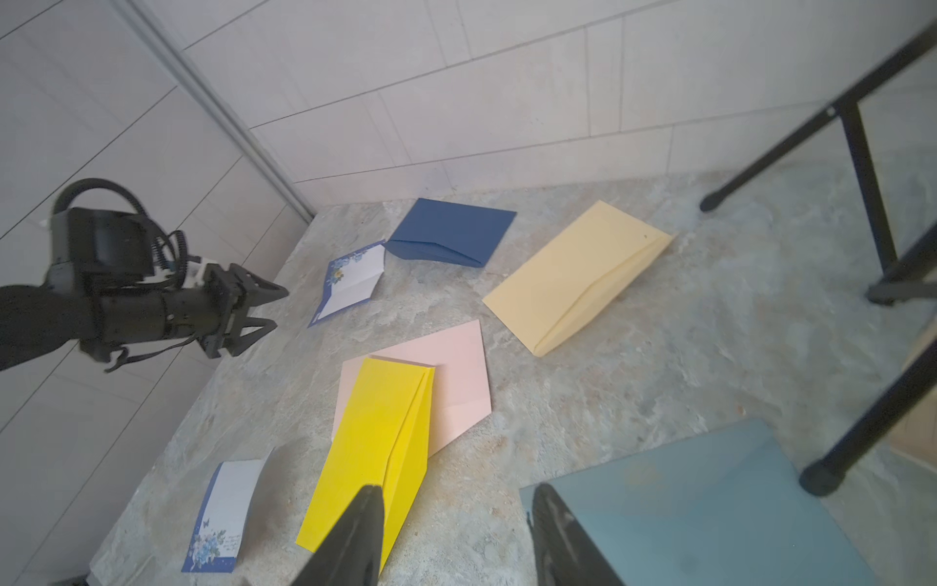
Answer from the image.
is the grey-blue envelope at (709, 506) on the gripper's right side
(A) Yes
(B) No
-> A
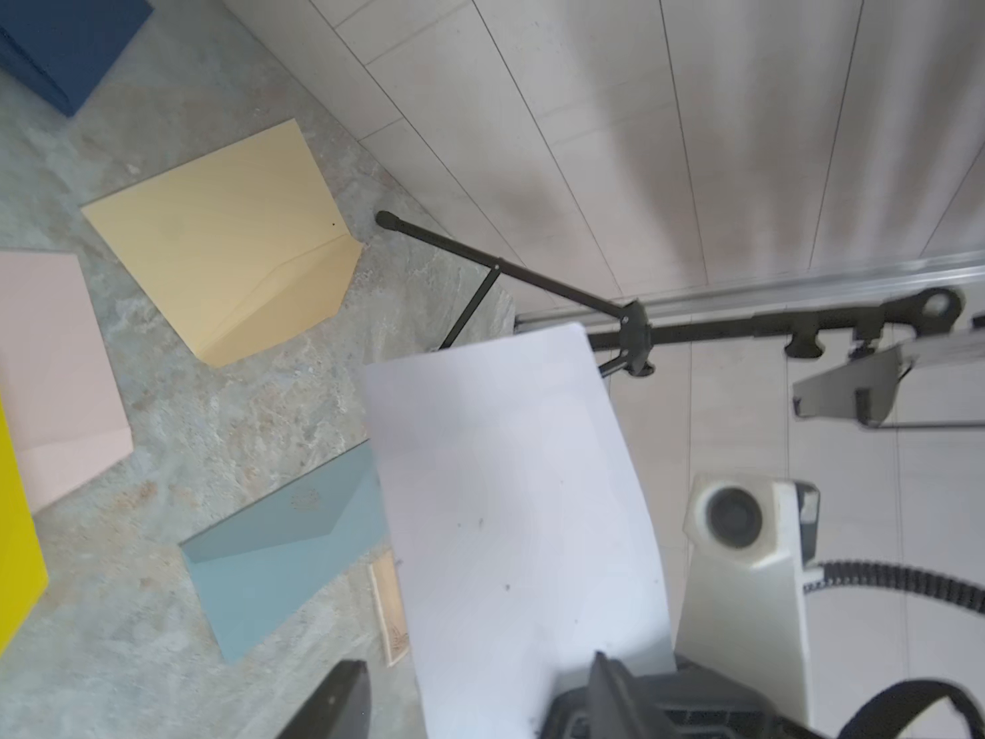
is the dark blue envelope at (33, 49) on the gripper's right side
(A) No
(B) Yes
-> A
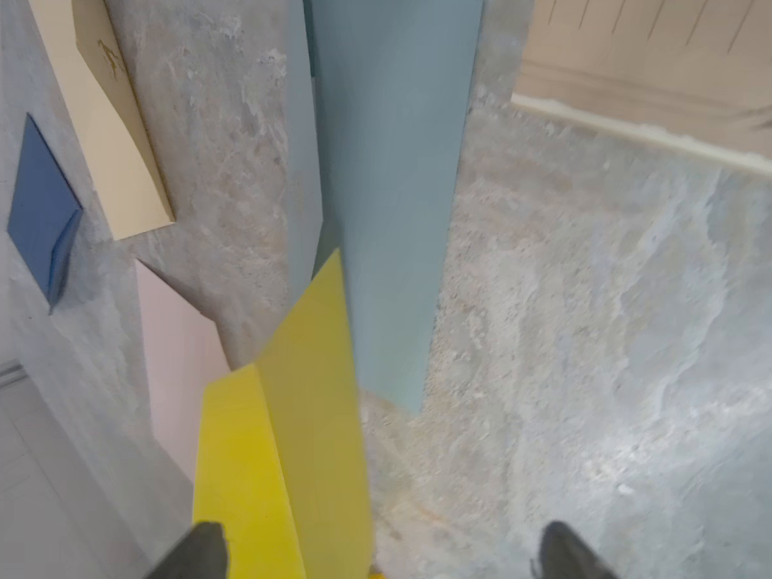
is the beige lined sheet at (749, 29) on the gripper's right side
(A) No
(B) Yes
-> B
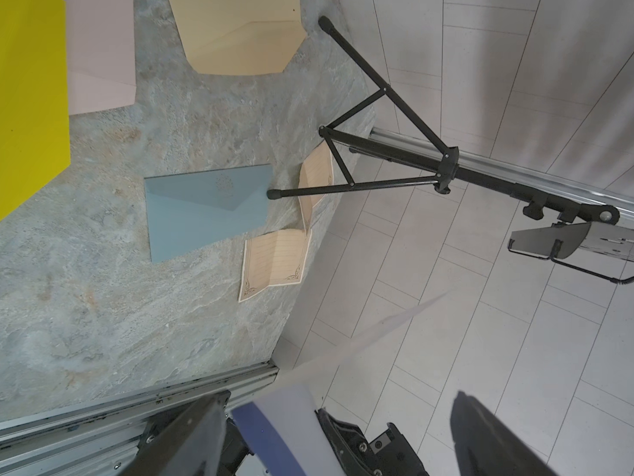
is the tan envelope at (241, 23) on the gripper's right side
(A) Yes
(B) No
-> B
